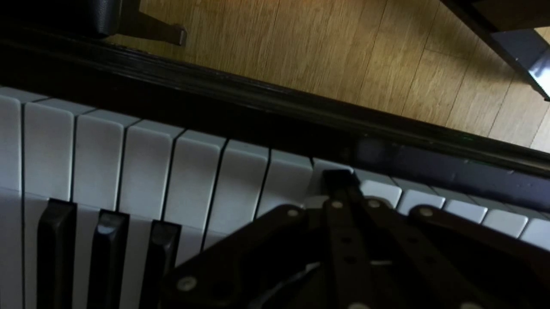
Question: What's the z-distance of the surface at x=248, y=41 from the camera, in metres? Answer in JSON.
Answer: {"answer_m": 0.840}

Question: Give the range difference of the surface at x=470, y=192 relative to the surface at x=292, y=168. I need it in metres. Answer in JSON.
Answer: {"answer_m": 0.026}

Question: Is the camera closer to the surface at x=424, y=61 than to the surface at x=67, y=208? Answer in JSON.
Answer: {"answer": false}

